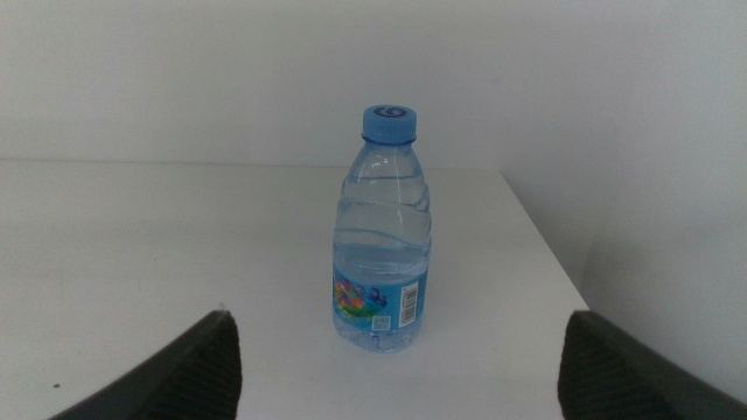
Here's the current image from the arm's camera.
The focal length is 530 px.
**What's the remaining forward stroke to the bottle?
1. 20.2 centimetres
2. 31.6 centimetres**
1.

